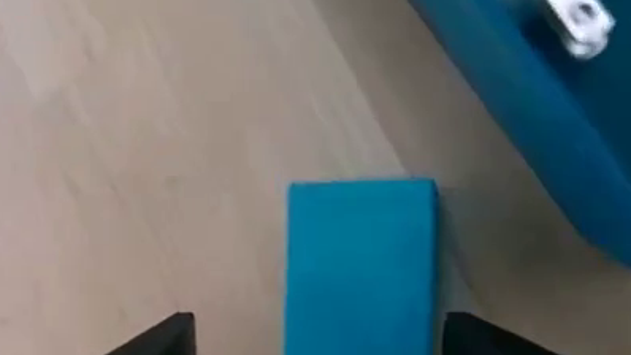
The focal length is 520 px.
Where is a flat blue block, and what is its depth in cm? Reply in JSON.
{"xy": [360, 314], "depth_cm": 11.4}
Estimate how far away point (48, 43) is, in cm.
16.6
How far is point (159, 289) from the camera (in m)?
0.152
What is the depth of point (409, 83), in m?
0.129
